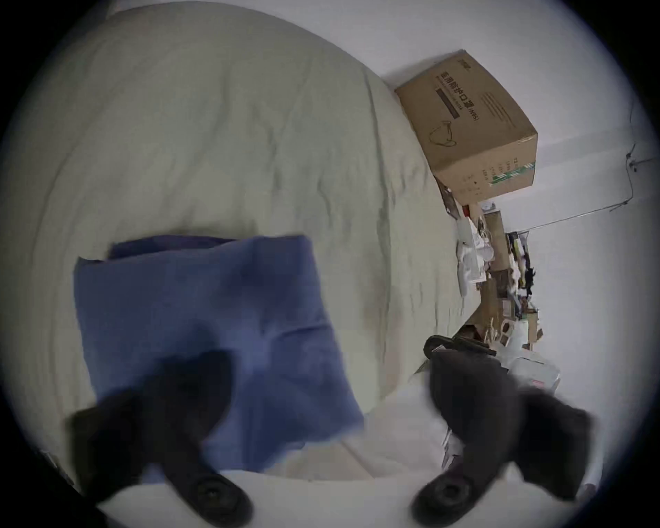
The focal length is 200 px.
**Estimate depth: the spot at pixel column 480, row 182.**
The estimated depth of the spot at pixel column 480, row 182 from the camera is 69.9 centimeters.

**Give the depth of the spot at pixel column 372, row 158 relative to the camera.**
The camera sees the spot at pixel column 372, row 158 at a depth of 35.1 centimeters.

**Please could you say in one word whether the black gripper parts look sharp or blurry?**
Blurry

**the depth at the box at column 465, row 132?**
The box at column 465, row 132 sits 53.2 centimeters from the camera.

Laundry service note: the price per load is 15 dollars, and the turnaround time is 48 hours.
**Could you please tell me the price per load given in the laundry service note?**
The price per load is 15 dollars.

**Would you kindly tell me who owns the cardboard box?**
Sorry, the photo can't tell me that.

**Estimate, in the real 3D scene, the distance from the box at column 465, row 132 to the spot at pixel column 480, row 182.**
The real-world distance between the box at column 465, row 132 and the spot at pixel column 480, row 182 is approximately 28.0 centimeters.

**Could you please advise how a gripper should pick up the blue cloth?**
Pinch an edge gently and lift slowly.

